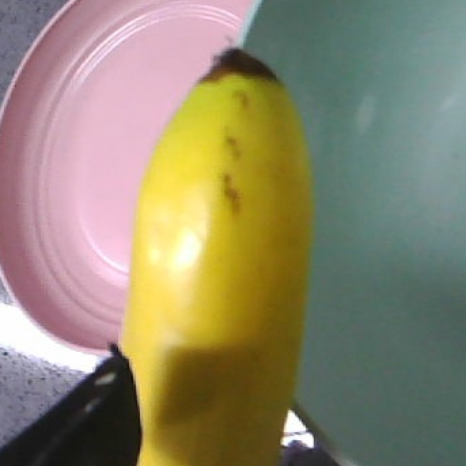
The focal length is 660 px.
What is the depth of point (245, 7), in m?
0.312
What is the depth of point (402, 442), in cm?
18.0
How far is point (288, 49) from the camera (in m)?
0.229
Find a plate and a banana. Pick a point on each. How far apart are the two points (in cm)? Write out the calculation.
Plate: pixel (101, 82), depth ≈ 37.8 cm
Banana: pixel (222, 235), depth ≈ 12.2 cm
Difference across the image ≈ 12.8 cm
Depth difference = 37.8 - 12.2 = 25.6 cm
Distance = √(difference across the image² + depth difference²) = √(12.8² + 25.6²) = 28.6 cm
